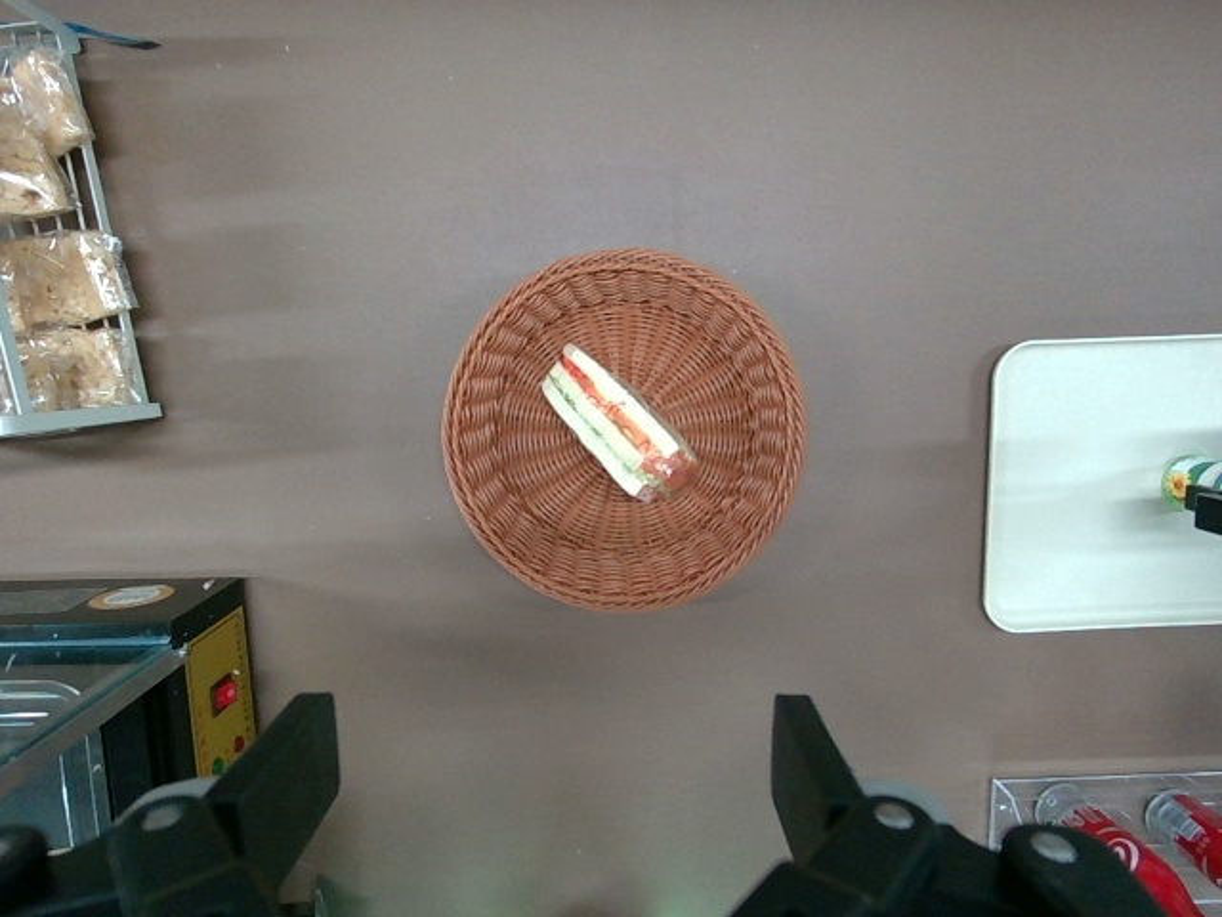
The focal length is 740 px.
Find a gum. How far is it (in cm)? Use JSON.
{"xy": [1184, 480], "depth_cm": 62.2}
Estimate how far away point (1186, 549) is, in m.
0.65
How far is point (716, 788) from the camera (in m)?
0.68
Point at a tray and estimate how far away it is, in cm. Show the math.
Pixel: (1087, 480)
Edge pixels: (1101, 339), (1101, 629)
Size in pixels = 629 - 339 = 290 px
Physical size: about 25.6 cm
Depth = focal length * physical size / size in pixels = 740 * 25.6 / 290 = 65.3 cm
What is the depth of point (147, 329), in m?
0.60
